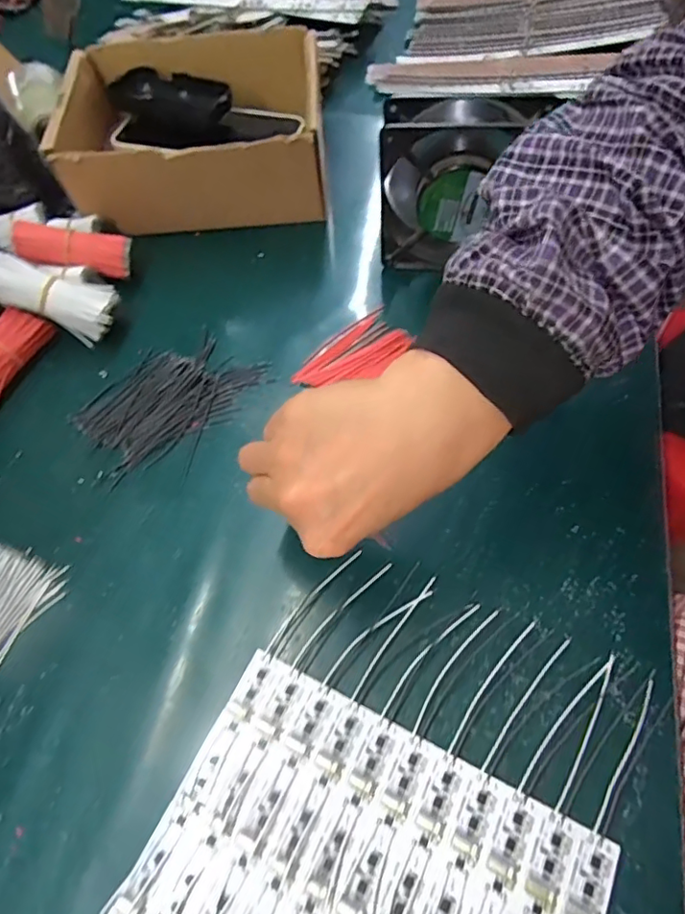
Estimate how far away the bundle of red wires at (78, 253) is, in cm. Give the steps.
Edges: (10, 241), (130, 259)
Real span: about 9.9 cm
Span in pixels = sqrt((130 - 10)^2 + (259 - 241)^2) = 121 px
Focal length: about 560 px
Distance from the camera = focal length * real span / span in pixels = 560 * 9.9 / 121 = 45.8 cm
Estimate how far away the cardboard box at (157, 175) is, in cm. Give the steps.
Edges: (43, 134), (323, 134)
Real span: about 25.4 cm
Span in pixels = 323 - 43 = 280 px
Distance from the camera = focal length * real span / span in pixels = 560 * 25.4 / 280 = 50.8 cm
